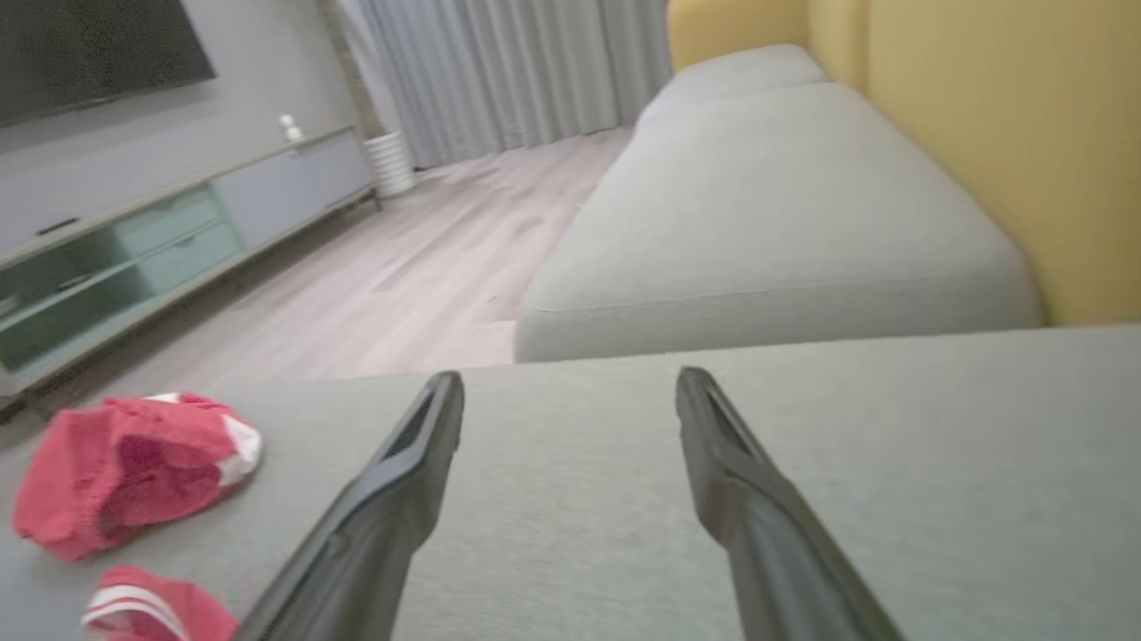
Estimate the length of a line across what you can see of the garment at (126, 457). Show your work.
Physical span ≈ 9.5 cm
Edge pixels: (103, 403), (154, 523)
Span in pixels = sqrt((154 - 103)^2 + (523 - 403)^2) = 130 px
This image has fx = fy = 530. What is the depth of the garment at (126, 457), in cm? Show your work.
Distance from the camera = focal length * physical span / span in pixels = 530 * 9.5 / 130 = 38.7 cm
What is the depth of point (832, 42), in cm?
158.4
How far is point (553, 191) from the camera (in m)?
2.491
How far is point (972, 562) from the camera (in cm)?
21.3
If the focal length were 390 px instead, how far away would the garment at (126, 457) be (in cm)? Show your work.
Distance from the camera = focal length * physical span / span in pixels = 390 * 9.5 / 130 = 28.5 cm
